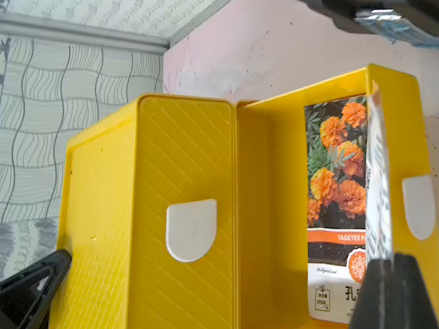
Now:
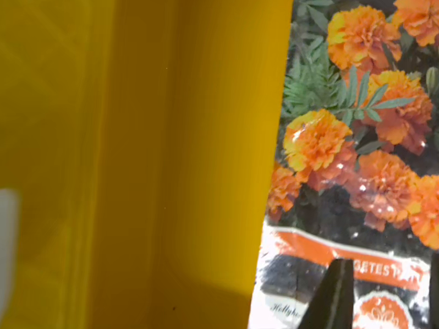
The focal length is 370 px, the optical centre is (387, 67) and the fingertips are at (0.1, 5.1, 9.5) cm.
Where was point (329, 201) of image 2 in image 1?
[331, 210]
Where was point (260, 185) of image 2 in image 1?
[304, 211]
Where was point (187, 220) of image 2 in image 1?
[278, 238]
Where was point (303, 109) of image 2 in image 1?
[316, 169]
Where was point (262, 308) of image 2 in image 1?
[312, 271]
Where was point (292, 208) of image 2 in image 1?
[318, 217]
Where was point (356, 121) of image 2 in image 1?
[335, 169]
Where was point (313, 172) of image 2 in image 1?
[323, 197]
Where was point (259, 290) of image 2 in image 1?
[310, 262]
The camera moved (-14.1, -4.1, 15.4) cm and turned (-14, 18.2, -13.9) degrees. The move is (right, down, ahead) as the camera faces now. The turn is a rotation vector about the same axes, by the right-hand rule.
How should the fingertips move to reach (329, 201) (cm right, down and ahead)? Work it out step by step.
Match in image 1: (331, 210)
Lens distortion: small
Without the rotation = (331, 210) rotated by (14, -18.2, 13.9) degrees = (183, 91)
Disparity in x = 183 − 329 = -146 px
Pixels from centre = 183 − 387 = -204 px
Depth = (focal length × move right − pixels from centre × move ahead) ÷ disparity = (370 × (-14.1) − (-204) × 15.4) ÷ (-146) = (-5217 − (-3141.6)) ÷ (-146) = -2075.4 ÷ (-146) = 14.2 cm
Right of the camera ≈ -2.2 cm
Down from the camera ≈ 4.8 cm
Offset = (right, down, depth) − fingertips = (-2.2, 4.8, 14.2) − (0.1, 5.1, 9.5) = (-2.3, -0.3, 4.7) cm
Between the fingers? no
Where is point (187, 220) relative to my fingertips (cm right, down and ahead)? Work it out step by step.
Match in image 1: (278, 238)
Lens distortion: small, but non-square pixels can throw off triangulation
Estimated depth ≈ 17.4 cm
Right of the camera ≈ -9.4 cm
Down from the camera ≈ 6.7 cm
Offset = (right, down, depth) − fingertips = (-9.4, 6.7, 17.4) − (0.1, 5.1, 9.5) = (-9.5, 1.6, 7.9) cm
Between the fingers? no
